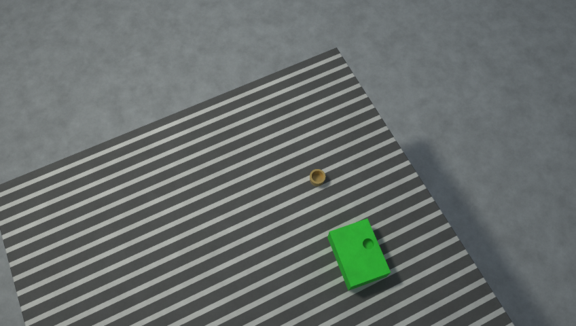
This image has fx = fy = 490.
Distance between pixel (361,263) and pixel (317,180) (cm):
20.8
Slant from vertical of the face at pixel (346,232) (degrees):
90
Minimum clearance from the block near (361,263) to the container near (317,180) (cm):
11.0
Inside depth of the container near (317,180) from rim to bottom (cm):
1.9
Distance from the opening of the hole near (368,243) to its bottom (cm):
1.3
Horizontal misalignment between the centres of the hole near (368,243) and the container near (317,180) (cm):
17.9
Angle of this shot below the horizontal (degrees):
67
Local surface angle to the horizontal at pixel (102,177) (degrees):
0
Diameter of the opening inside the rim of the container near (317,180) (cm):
2.6
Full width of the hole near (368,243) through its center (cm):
2.2
